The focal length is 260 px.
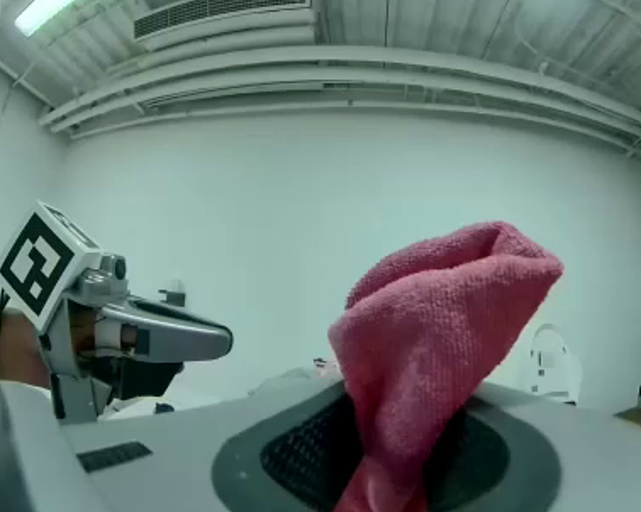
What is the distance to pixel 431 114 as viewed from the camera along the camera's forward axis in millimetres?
1681

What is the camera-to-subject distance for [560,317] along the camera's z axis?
48.27 inches

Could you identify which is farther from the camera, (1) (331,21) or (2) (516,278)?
(1) (331,21)

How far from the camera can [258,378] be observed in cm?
163.6

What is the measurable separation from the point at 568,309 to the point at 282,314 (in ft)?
6.486

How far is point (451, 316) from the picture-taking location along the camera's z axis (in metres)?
0.064

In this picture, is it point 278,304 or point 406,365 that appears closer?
point 406,365

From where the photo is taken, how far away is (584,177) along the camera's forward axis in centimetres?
131.3

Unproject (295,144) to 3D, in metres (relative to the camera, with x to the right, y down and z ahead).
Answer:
(-0.208, -0.836, 1.885)

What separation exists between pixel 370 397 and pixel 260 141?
2162mm

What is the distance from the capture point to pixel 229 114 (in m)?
2.079

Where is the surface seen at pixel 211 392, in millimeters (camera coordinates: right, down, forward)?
(-797, 941, 1697)

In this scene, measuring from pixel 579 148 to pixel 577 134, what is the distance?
0.486 ft

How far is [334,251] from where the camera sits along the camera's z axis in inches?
66.07

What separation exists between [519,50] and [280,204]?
2129 mm

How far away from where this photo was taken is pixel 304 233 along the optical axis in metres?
1.749

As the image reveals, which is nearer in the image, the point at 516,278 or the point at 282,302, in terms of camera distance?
the point at 516,278

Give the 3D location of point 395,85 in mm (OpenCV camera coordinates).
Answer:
(521, -1317, 1680)

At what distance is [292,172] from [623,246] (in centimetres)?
271.4

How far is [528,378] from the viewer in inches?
44.94

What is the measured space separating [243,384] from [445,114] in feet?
8.014
